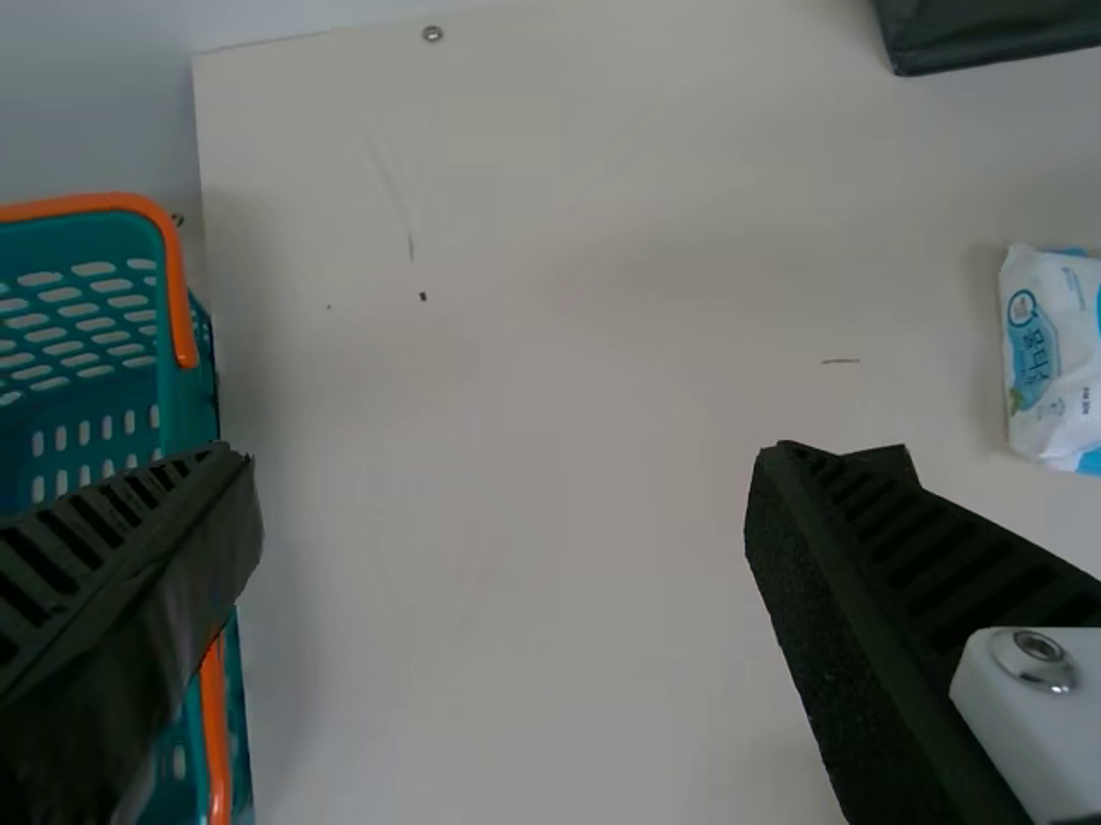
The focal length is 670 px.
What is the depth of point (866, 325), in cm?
41.0
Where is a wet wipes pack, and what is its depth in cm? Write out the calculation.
Pixel: (1050, 291)
Opposite edges: (1050, 251), (1050, 464)
Size in pixels = 464 - 251 = 213 px
Actual size ≈ 12.0 cm
Distance = focal length · actual size / size in pixels = 670 · 12.0 / 213 = 37.7 cm
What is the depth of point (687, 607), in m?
0.356
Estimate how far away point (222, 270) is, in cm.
41.4
